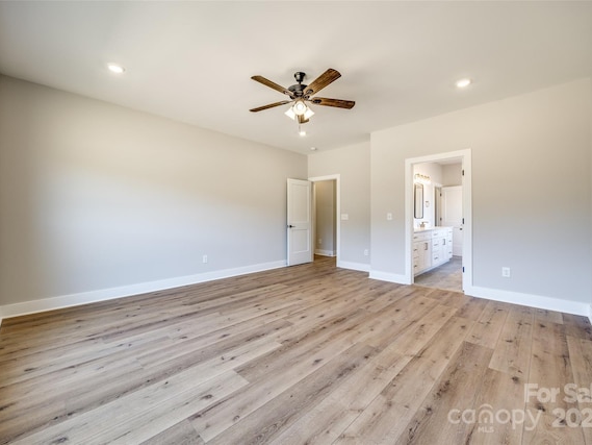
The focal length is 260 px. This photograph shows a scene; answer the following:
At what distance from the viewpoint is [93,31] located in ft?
7.15

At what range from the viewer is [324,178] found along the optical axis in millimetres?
6167

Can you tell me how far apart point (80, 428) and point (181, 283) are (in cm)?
290

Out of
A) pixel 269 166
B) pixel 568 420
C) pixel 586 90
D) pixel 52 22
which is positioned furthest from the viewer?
pixel 269 166

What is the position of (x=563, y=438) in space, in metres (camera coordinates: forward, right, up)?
(1.31, 1.38, -1.10)

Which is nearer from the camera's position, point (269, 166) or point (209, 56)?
point (209, 56)

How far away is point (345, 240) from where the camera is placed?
5765 mm

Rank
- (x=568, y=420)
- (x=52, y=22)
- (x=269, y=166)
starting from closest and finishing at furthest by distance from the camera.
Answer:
(x=568, y=420), (x=52, y=22), (x=269, y=166)

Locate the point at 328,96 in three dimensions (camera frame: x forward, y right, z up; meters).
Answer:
(3.24, 0.41, 1.59)

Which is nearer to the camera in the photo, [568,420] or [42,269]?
[568,420]

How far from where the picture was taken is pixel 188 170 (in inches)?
169

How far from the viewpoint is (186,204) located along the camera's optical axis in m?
4.29

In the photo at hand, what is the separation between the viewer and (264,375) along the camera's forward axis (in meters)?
1.85

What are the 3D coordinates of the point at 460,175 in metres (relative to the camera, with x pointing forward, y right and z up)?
(6.77, 4.36, 1.24)

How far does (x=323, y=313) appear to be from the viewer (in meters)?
3.05

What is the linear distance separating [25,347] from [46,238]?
4.58 ft

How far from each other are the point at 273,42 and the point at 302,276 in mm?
3719

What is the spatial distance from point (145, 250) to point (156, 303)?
91 cm

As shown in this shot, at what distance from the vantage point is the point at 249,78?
9.36ft

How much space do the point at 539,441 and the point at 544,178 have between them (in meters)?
2.98

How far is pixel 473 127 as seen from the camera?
3.54 m

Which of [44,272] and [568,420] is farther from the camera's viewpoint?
[44,272]

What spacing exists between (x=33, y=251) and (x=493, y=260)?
18.8ft
